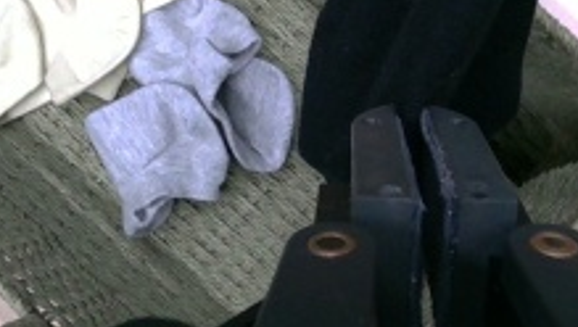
[request] Looking at this photo, would you say pixel (38, 183) is nearer to the camera than the black sock @ (434, 11)?
[reply] No.
[request] Of pixel (479, 183) and pixel (286, 22), which has the smaller depth? Reply in plain English.
[reply] The closer one is pixel (479, 183).
[request] how far behind pixel (347, 294), depth-wise, is pixel (336, 83)? No need to be exact. Reply in plain English.
[reply] Estimated 0.10 m.
[request] Would you say pixel (93, 267) sits under 0.64 m away from the camera?
[reply] Yes.
[request] What's the depth of pixel (193, 212) in this frame? No need to be exact. Reply in plain English.
[reply] 0.36 m, roughly.
[request] The black sock @ (434, 11) is how far from pixel (38, 183)? No need to be exact. Reply in plain English.
[reply] They're about 0.31 m apart.
